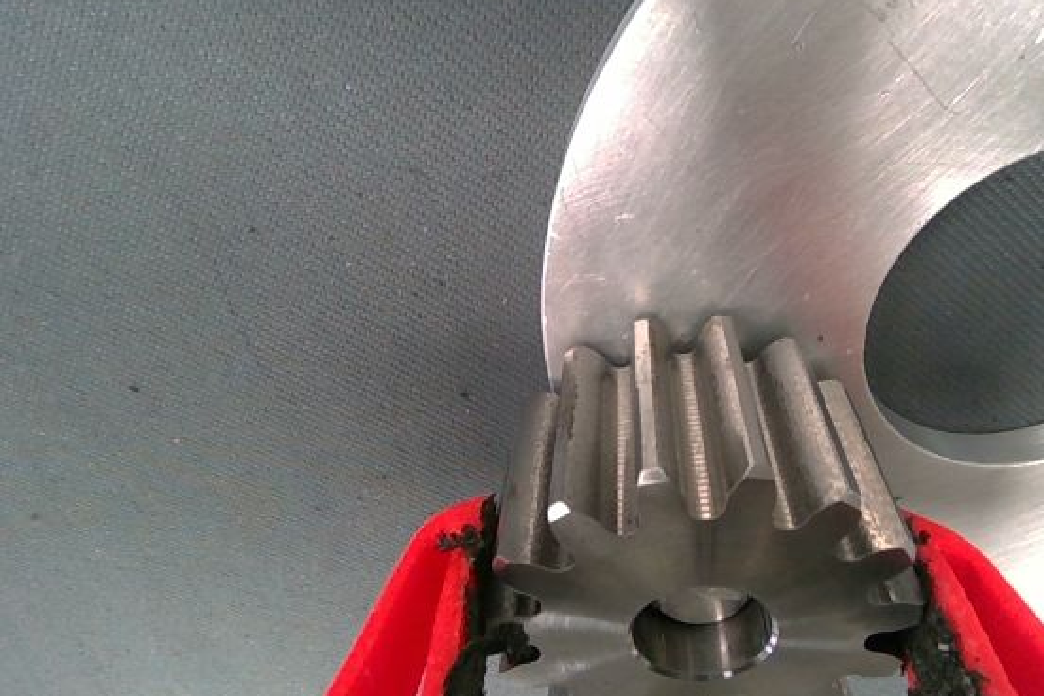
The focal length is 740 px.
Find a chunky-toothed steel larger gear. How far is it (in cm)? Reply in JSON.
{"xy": [704, 534], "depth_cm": 7.3}
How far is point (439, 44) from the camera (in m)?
0.09
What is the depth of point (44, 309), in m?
0.10
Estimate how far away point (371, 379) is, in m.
0.11
